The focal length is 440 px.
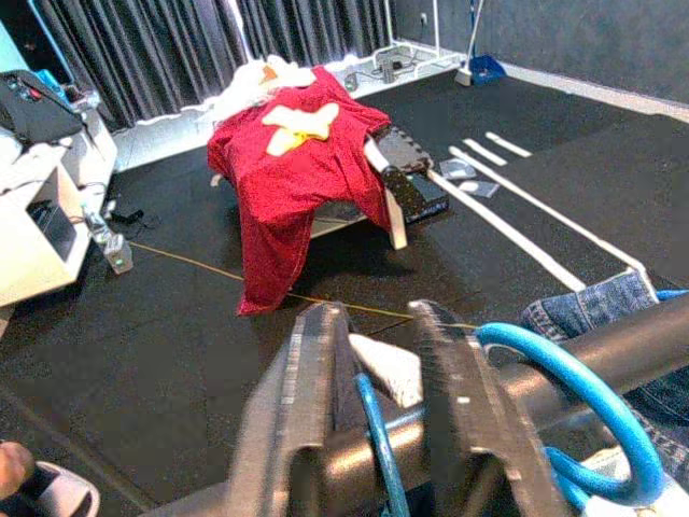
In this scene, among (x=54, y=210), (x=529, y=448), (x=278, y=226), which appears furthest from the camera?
(x=54, y=210)

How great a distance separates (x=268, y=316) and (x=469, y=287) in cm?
60.2

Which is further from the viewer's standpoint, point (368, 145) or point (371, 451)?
point (368, 145)

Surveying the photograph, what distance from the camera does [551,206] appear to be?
58.77 inches

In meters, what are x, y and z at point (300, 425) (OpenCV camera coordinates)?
(-0.007, 0.025, 0.065)

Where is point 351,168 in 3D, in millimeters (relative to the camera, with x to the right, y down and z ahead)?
(10, -232, 1154)

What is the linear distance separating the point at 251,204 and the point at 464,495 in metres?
1.121

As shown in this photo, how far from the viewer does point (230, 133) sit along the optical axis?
1.498 meters

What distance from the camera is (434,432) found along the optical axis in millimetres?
73

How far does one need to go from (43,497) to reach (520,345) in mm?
1161

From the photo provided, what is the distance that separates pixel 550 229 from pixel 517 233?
10.2cm

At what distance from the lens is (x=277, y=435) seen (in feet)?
0.213

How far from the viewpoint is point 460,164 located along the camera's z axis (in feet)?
5.896

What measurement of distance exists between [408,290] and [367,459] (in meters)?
1.230

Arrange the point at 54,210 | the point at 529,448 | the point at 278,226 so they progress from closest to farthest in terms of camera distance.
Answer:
the point at 529,448, the point at 278,226, the point at 54,210

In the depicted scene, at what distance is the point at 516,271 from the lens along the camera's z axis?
49.90 inches

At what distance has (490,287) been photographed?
124.1cm

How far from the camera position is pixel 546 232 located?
1388 mm

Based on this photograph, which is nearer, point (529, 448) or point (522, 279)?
point (529, 448)

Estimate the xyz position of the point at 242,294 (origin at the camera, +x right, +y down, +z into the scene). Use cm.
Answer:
(-34.5, 12.4, 144.5)

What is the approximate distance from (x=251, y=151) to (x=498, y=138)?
3.935 ft

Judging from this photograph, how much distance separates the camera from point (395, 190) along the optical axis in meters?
1.100

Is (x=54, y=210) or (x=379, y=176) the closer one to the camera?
(x=379, y=176)
